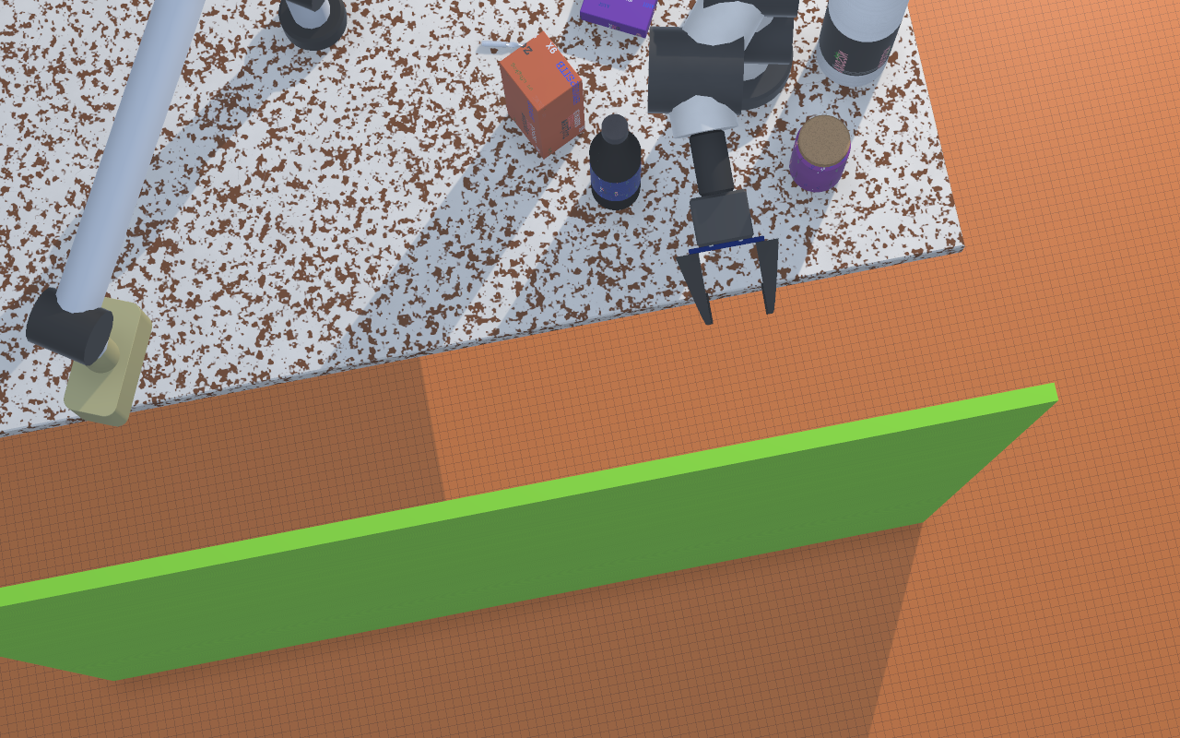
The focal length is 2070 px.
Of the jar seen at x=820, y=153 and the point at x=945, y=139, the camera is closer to the jar seen at x=820, y=153.
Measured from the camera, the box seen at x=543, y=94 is 8 ft away.
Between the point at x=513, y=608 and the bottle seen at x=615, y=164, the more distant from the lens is the point at x=513, y=608.
